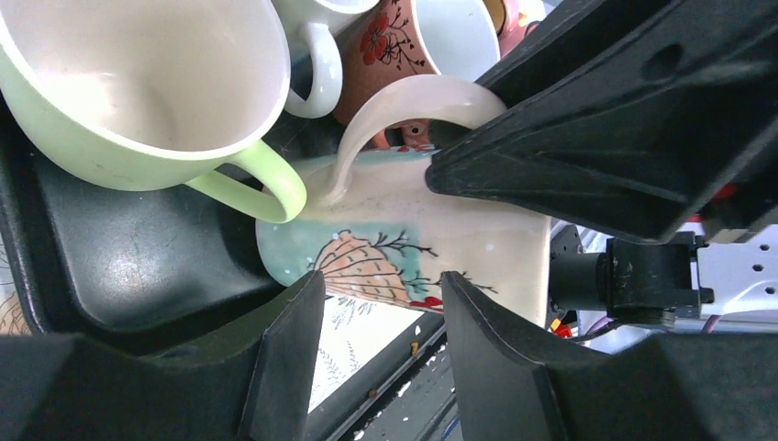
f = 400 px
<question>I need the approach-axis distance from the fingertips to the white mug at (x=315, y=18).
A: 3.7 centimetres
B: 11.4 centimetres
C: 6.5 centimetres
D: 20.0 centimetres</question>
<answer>B</answer>
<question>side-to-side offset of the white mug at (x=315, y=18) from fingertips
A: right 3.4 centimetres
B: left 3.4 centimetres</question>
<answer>B</answer>
